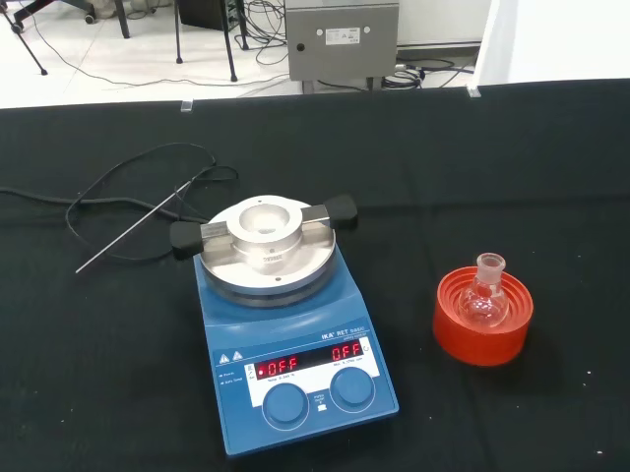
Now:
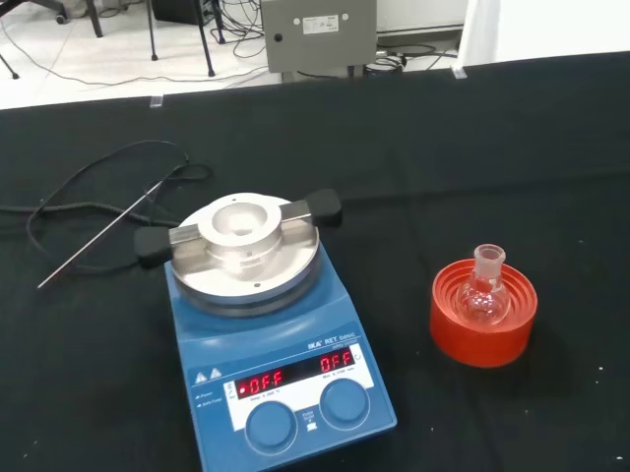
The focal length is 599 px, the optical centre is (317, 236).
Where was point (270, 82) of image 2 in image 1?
[291, 90]
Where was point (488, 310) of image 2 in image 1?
[488, 313]
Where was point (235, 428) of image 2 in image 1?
[254, 404]
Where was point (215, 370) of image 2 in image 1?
[237, 353]
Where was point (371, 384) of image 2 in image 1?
[377, 374]
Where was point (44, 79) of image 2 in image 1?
[72, 76]
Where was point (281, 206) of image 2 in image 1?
[302, 209]
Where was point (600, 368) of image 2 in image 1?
[589, 372]
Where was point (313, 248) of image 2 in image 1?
[330, 248]
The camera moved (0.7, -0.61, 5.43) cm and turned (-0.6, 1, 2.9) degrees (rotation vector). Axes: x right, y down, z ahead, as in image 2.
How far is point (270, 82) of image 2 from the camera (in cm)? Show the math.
In image 1: (291, 90)
Lens distortion: small
Without the rotation = (291, 90) rotated by (0.6, -1, -2.9) degrees = (273, 85)
Parallax in x = 273 - 270 = 3 px, too small to triangulate
Depth: about 263.2 cm
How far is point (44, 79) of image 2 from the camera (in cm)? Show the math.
In image 1: (72, 76)
Lens distortion: small
Without the rotation = (72, 76) rotated by (0.6, -1, -2.9) degrees = (51, 81)
Parallax in x = 51 - 44 = 7 px, too small to triangulate
Depth: about 273.3 cm
